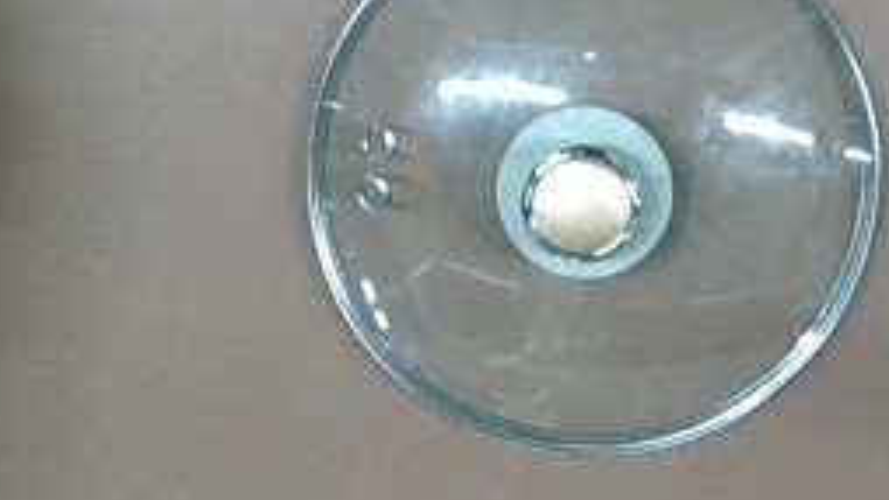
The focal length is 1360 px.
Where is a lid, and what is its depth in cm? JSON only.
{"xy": [596, 134], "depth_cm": 53.5}
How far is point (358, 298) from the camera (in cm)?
58.7
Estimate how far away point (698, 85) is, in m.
0.57
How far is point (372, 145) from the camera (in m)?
0.57
